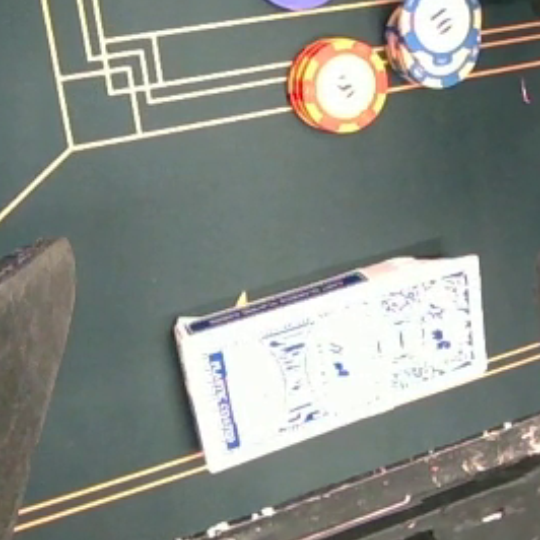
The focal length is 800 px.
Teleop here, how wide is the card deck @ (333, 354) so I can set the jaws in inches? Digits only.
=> 2.8
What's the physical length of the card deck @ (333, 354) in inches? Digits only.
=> 5.7
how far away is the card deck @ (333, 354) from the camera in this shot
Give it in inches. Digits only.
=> 14.0
